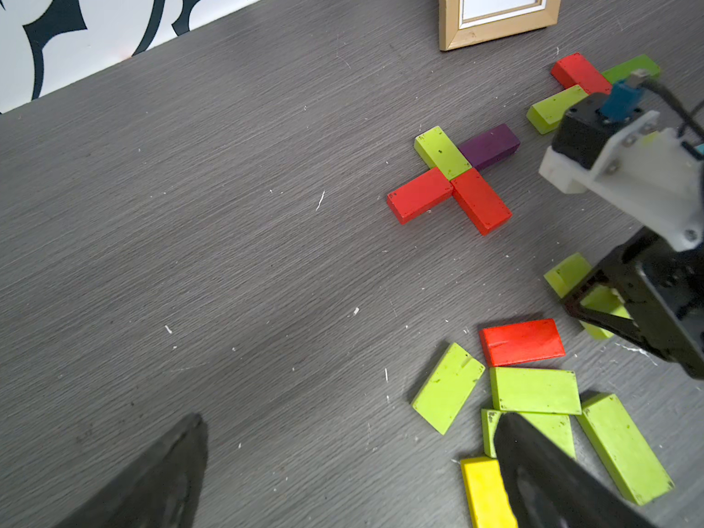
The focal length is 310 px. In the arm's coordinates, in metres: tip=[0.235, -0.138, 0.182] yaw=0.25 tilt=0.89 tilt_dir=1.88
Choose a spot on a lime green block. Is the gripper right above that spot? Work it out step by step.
Lime green block: pixel (641, 478)
Spot straight below the gripper: (362, 416)
Error right in the image ≈ 0.193 m
Error up in the image ≈ -0.037 m
Image right, in the arm's axes = (cos(yaw), sin(yaw)) = (cos(0.25), sin(0.25)) = (0.969, 0.247)
Image up, in the arm's axes = (-sin(yaw), cos(yaw)) = (-0.247, 0.969)
Move = error right × image right + error up × image up = 0.193 × (0.969, 0.247) + (-0.037) × (-0.247, 0.969) = (0.196, 0.012) m
New position = tip + move = (0.235, -0.138) + (0.196, 0.012) = (0.431, -0.126) m
Distance to move = √(0.196² + 0.012²) = 0.196 m
Lined up (within 0.02 m)? 0.196 ≥ 0.02, so no
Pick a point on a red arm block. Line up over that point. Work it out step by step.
Red arm block: pixel (427, 191)
Spot straight below the gripper: (362, 416)
Error right in the image ≈ 0.069 m
Error up in the image ≈ 0.188 m
Image right, in the arm's axes = (cos(yaw), sin(yaw)) = (cos(0.25), sin(0.25)) = (0.969, 0.247)
Image up, in the arm's axes = (-sin(yaw), cos(yaw)) = (-0.247, 0.969)
Move = error right × image right + error up × image up = 0.069 × (0.969, 0.247) + 0.188 × (-0.247, 0.969) = (0.020, 0.199) m
New position = tip + move = (0.235, -0.138) + (0.020, 0.199) = (0.255, 0.061) m
Distance to move = √(0.020² + 0.199²) = 0.200 m
Lined up before moving (within 0.02 m)? 0.200 ≥ 0.02, so no
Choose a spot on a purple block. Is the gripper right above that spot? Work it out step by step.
Purple block: pixel (495, 145)
Spot straight below the gripper: (362, 416)
Error right in the image ≈ 0.142 m
Error up in the image ≈ 0.235 m
Image right, in the arm's axes = (cos(yaw), sin(yaw)) = (cos(0.25), sin(0.25)) = (0.969, 0.247)
Image up, in the arm's axes = (-sin(yaw), cos(yaw)) = (-0.247, 0.969)
Move = error right × image right + error up × image up = 0.142 × (0.969, 0.247) + 0.235 × (-0.247, 0.969) = (0.080, 0.263) m
New position = tip + move = (0.235, -0.138) + (0.080, 0.263) = (0.315, 0.125) m
Distance to move = √(0.080² + 0.263²) = 0.275 m
Lined up (within 0.02 m)? 0.275 ≥ 0.02, so no
